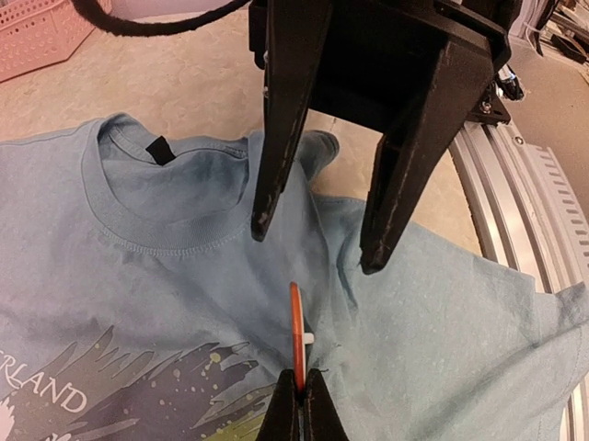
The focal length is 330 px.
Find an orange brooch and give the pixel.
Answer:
[295,335]

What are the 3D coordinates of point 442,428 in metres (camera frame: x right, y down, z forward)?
(0.076, 0.107, 0.132)

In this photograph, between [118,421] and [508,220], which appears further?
[508,220]

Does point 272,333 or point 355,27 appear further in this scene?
point 272,333

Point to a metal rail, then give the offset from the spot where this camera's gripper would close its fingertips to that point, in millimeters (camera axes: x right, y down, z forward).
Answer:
(543, 193), offset (217, -75, 133)

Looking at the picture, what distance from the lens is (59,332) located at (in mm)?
150

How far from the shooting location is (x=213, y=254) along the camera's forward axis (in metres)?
0.18

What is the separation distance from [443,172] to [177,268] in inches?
7.96

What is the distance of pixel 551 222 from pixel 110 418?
33.4 cm

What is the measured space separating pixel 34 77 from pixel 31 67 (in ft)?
0.09

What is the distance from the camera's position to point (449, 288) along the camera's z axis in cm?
17.8

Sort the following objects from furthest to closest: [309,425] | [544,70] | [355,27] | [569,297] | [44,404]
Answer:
[544,70] > [569,297] > [44,404] > [355,27] > [309,425]

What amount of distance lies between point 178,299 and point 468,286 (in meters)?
0.17

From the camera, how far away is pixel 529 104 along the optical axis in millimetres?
305

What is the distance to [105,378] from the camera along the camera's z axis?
0.458ft

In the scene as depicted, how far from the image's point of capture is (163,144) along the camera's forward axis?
212 mm

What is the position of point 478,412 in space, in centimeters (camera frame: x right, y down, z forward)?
(9.9, 10.4, 13.5)

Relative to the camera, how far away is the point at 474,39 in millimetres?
82

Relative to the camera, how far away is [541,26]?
39.1 centimetres
